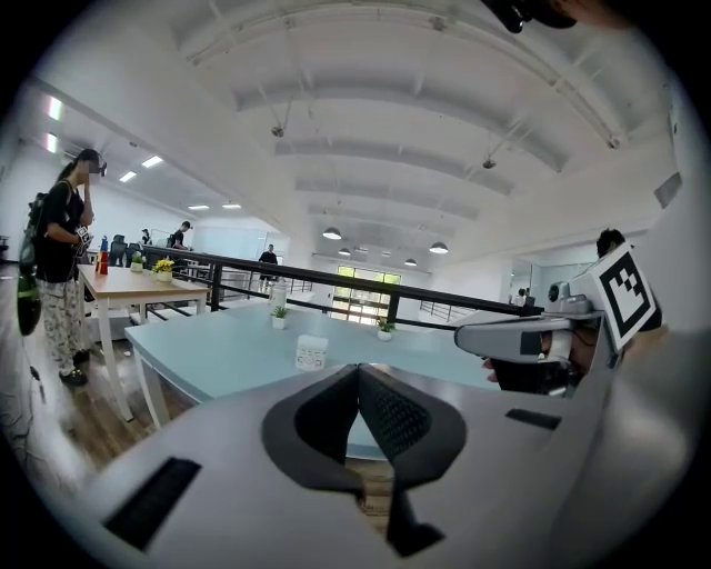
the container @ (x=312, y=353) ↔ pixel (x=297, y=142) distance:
4.34 meters
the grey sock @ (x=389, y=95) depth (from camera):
not in the image
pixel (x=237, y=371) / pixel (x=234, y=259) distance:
1.13 meters
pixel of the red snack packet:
not in view
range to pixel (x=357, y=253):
7.23 meters
